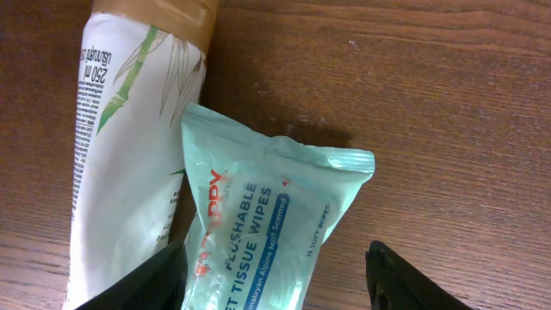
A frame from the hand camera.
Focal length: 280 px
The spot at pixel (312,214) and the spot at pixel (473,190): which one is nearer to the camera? The spot at pixel (312,214).
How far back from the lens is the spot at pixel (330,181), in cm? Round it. 11 centimetres.
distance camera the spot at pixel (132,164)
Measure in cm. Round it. 11 centimetres.
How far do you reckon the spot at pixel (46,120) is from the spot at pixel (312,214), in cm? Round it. 16 centimetres.
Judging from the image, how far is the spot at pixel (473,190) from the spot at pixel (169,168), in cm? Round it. 14 centimetres.
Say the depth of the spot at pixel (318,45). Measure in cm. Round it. 14 centimetres.
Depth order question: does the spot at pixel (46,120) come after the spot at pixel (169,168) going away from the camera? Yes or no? Yes.
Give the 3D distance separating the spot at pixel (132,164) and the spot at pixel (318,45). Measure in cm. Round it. 10 centimetres.
